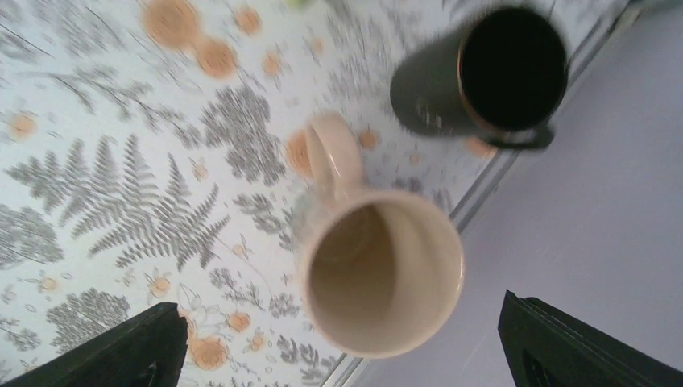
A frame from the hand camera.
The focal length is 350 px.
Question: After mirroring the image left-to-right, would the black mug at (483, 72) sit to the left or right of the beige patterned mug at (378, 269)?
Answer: left

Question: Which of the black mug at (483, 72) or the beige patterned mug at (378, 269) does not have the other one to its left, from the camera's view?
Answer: the beige patterned mug

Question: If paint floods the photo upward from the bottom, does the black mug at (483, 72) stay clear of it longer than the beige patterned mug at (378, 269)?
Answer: yes

